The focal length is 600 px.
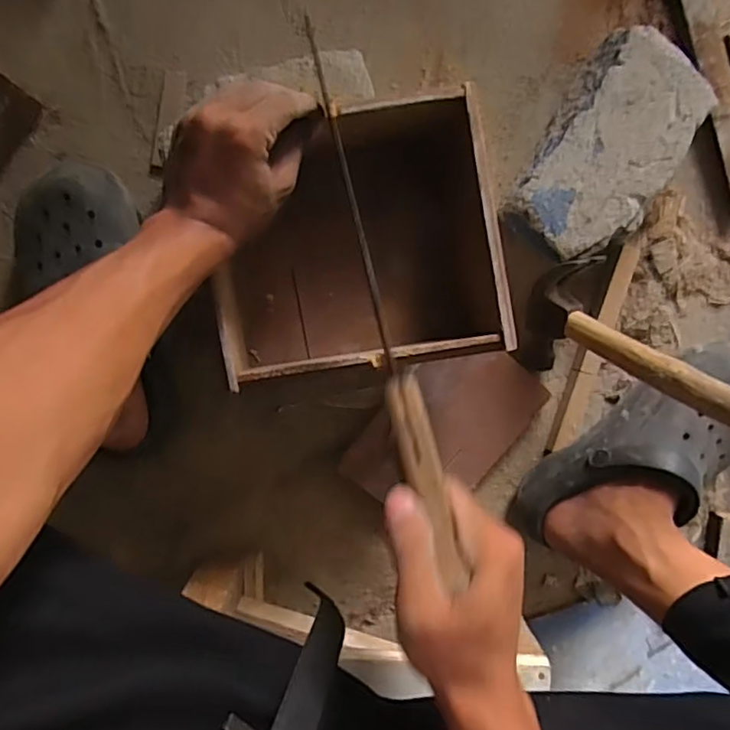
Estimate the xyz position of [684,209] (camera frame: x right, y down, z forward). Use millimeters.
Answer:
(331, -161, 618)

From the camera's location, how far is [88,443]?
10.43 inches

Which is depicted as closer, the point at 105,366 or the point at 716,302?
the point at 105,366

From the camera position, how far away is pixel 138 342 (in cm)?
30.5

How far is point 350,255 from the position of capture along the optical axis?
0.527 m

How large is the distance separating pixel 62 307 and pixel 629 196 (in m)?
0.487

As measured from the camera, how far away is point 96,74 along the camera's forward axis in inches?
23.07

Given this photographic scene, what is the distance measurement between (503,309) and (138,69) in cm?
42.6

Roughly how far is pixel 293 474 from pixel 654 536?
0.345m

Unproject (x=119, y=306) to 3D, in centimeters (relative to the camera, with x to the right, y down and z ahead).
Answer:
(-12.2, -2.9, 29.7)

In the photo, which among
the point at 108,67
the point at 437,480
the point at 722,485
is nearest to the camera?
the point at 437,480

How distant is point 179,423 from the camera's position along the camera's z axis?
0.613m

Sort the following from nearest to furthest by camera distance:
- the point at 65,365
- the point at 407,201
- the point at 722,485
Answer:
1. the point at 65,365
2. the point at 407,201
3. the point at 722,485

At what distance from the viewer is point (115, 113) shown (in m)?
0.588

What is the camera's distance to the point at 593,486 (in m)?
0.564

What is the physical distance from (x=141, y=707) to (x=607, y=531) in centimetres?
39.6

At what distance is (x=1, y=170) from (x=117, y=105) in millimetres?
129

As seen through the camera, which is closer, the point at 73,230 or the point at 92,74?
the point at 73,230

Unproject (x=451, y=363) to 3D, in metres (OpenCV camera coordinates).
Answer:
(0.087, -0.001, 0.598)

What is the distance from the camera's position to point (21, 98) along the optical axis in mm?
571

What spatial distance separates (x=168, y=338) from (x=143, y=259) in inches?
10.60

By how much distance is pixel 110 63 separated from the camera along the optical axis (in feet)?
1.900

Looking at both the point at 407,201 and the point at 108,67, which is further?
the point at 108,67
